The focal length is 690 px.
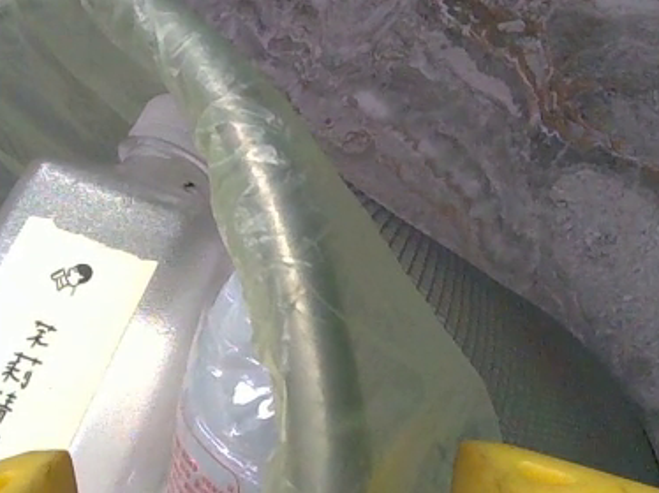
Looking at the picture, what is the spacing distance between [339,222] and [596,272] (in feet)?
0.924

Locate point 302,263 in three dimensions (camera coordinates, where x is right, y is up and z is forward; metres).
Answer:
(-0.004, -0.002, 0.086)

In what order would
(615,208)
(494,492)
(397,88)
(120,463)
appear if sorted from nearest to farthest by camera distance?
(494,492) → (120,463) → (615,208) → (397,88)

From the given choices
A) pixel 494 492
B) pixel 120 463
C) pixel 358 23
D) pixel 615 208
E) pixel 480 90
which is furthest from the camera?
pixel 358 23

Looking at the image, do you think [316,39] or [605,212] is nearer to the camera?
[605,212]

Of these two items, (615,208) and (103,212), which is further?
(615,208)

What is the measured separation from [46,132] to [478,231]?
24.8 cm

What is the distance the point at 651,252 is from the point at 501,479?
0.934 ft

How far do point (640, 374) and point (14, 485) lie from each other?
0.305m

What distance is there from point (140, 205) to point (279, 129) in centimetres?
6.6

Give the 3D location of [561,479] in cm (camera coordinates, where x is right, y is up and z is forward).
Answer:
(2.6, -2.7, 8.3)

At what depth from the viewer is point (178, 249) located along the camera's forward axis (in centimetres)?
14.9

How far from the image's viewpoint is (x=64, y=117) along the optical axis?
7.95 inches

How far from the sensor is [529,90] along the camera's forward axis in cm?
39.0

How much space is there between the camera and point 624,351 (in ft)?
1.086

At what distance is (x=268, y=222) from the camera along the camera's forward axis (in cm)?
8.9

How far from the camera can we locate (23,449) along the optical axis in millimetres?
129

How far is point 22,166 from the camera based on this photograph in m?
0.221

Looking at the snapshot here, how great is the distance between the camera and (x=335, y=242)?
9.1 cm

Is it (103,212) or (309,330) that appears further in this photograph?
(103,212)

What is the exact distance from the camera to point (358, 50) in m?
0.470

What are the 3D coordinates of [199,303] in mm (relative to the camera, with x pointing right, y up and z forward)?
(-28, -12, 145)
